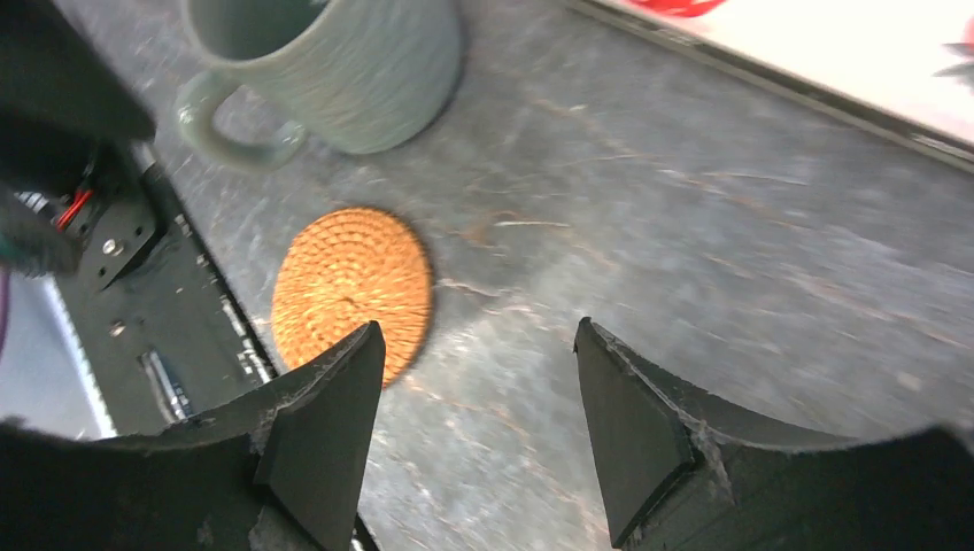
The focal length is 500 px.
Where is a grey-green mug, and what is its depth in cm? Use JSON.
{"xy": [349, 62], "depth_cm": 20.1}
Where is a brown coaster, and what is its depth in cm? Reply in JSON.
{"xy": [356, 274], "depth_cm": 25.9}
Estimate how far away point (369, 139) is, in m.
0.25
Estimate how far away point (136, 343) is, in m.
0.31
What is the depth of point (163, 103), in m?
0.34
